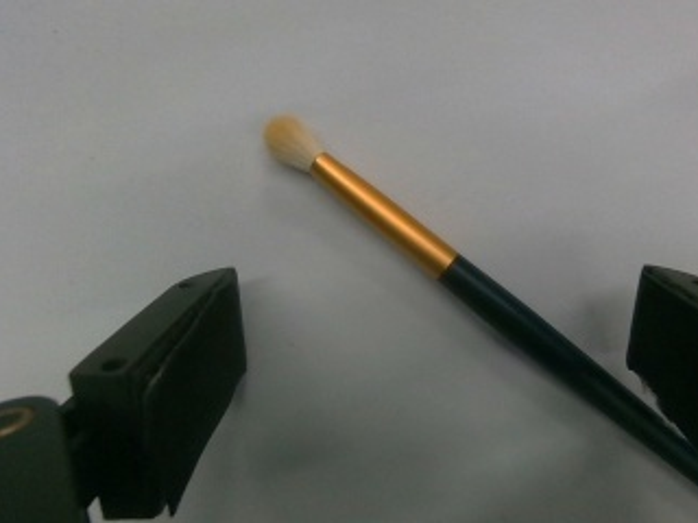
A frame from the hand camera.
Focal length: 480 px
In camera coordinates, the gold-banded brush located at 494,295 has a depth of 10.0 cm.
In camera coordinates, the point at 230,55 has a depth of 11.3 cm.
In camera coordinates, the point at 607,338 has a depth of 10.1 cm.
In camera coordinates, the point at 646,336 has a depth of 8.0 cm.
